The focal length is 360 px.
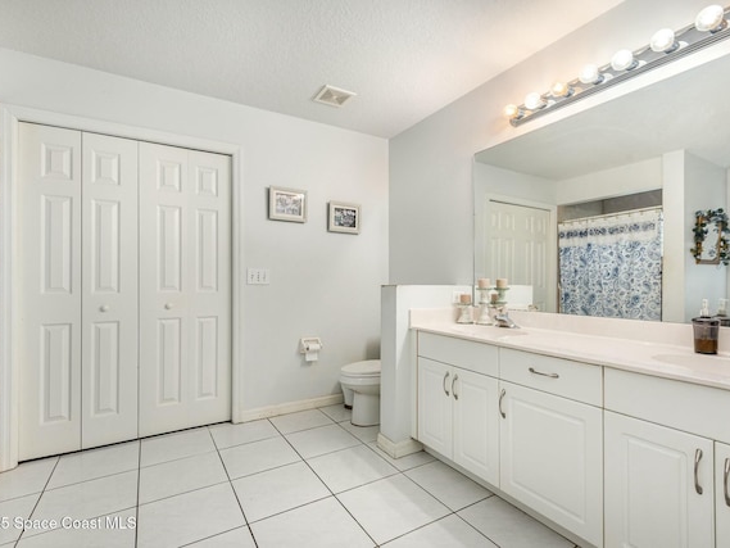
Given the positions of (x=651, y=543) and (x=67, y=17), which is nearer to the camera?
(x=651, y=543)

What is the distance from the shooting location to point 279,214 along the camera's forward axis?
9.13 feet

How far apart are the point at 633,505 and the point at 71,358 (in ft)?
9.31

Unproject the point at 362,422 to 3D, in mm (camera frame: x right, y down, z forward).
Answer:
(-16, 1051, 2549)

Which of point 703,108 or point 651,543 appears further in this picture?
point 703,108

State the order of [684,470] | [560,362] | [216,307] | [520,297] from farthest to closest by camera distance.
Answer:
1. [216,307]
2. [520,297]
3. [560,362]
4. [684,470]

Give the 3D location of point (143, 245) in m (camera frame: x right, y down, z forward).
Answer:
(-1.44, -0.18, 2.39)

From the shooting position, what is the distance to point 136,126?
2.35m

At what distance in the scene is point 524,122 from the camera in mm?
2097

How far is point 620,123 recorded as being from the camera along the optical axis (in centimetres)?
169

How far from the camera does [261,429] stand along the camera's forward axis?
2531 millimetres

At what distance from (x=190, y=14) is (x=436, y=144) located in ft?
5.66

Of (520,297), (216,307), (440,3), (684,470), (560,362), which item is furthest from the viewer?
(216,307)

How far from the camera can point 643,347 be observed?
4.95ft

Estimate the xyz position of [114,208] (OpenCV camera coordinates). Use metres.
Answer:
(-1.57, -0.41, 2.31)

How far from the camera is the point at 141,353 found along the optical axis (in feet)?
7.84

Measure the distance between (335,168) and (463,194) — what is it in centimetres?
113

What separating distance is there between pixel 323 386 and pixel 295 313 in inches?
26.0

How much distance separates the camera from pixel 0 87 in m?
2.03

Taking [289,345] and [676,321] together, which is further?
[289,345]

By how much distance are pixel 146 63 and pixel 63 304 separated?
1517mm

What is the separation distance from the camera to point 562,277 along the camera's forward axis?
1.94m

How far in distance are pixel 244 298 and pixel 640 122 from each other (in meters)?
2.53
